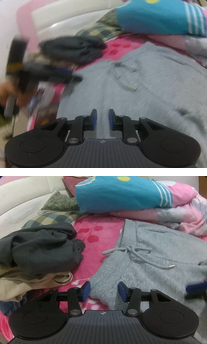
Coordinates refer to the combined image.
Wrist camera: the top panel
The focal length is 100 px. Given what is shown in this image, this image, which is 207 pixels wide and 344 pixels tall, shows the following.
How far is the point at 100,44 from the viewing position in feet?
1.465

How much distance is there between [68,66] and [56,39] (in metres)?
0.119

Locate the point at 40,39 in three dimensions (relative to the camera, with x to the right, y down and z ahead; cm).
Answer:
(-46.7, -33.7, 58.6)

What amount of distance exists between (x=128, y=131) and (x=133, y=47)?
0.438 meters

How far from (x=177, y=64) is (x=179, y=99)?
0.162 metres

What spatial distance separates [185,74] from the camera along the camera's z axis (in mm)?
211

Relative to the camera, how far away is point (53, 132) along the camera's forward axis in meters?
0.061

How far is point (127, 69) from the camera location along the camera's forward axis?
0.276 metres

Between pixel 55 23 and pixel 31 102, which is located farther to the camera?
pixel 55 23

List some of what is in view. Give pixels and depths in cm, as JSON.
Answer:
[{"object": "grey sweatpants", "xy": [144, 82], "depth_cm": 21.7}]

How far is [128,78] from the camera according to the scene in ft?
0.803

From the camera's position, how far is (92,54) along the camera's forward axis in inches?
15.65

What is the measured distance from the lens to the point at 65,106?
0.657 ft

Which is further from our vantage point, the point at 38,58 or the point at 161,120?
the point at 38,58

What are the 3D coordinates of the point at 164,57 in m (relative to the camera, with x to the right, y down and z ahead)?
(0.208, -0.093, 0.292)

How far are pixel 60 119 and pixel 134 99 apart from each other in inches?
5.83

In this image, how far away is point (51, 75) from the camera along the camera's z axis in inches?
6.80

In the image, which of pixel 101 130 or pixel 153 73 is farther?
pixel 153 73
